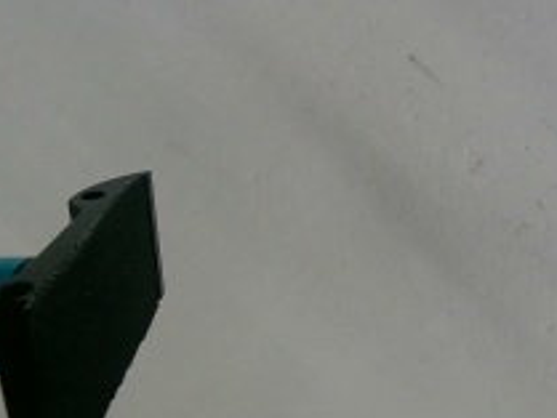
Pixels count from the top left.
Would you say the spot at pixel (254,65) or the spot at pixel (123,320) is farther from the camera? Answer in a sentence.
The spot at pixel (254,65) is farther.
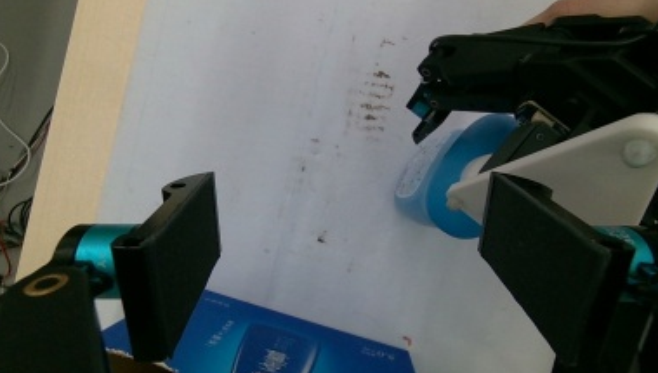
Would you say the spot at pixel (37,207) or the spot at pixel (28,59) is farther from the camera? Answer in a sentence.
The spot at pixel (28,59) is farther.
